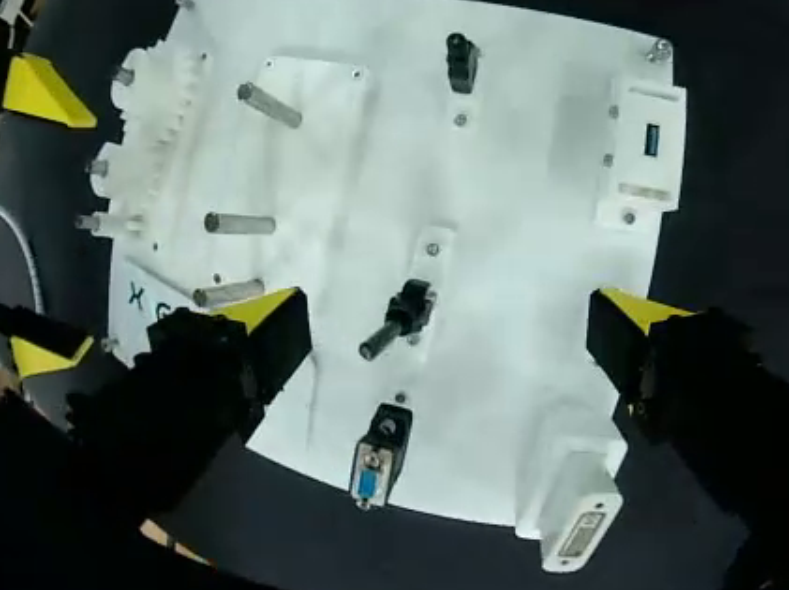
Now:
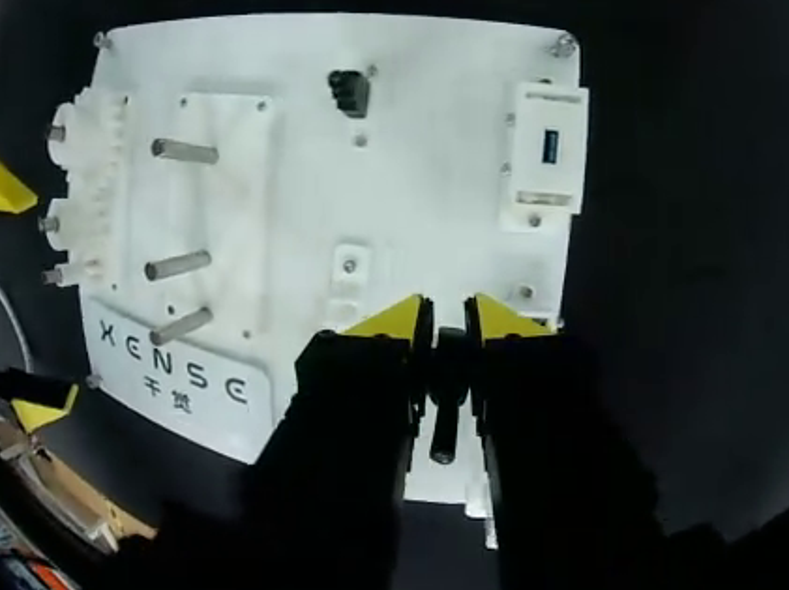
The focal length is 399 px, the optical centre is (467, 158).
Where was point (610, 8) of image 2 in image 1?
[700, 23]
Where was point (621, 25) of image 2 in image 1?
[710, 40]
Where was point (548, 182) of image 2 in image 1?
[648, 175]
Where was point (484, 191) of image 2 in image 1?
[581, 185]
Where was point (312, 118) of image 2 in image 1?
[409, 93]
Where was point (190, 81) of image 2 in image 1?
[277, 46]
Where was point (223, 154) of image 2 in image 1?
[307, 119]
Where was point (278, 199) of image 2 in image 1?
[361, 172]
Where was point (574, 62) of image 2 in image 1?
[668, 68]
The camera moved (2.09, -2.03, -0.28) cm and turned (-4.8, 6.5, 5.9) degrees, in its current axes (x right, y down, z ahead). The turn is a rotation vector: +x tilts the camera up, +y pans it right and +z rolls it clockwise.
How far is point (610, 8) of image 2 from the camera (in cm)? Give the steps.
Match in image 1: (700, 23)
Lens distortion: too large to triangulate
Depth by eye: about 17.8 cm
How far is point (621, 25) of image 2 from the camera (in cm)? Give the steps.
Match in image 1: (710, 40)
Lens distortion: too large to triangulate
Depth by eye: about 17.7 cm
